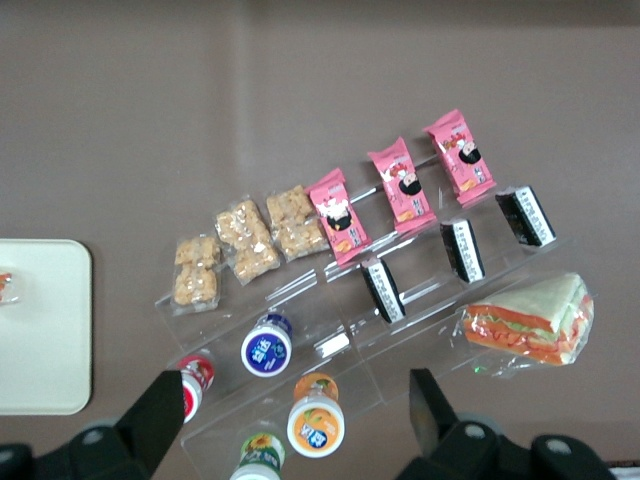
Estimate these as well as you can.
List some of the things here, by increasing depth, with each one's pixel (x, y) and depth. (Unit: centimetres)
1. wrapped sandwich: [549, 321]; 34.6 cm
2. black snack package: [376, 274]; 45.2 cm
3. black snack package: [458, 236]; 45.5 cm
4. black snack package: [520, 206]; 45.8 cm
5. pink snack package: [346, 235]; 53.0 cm
6. pink snack package: [411, 209]; 53.2 cm
7. pink snack package: [451, 136]; 53.4 cm
8. white tray: [45, 336]; 58.5 cm
9. clear plastic tray: [339, 331]; 59.3 cm

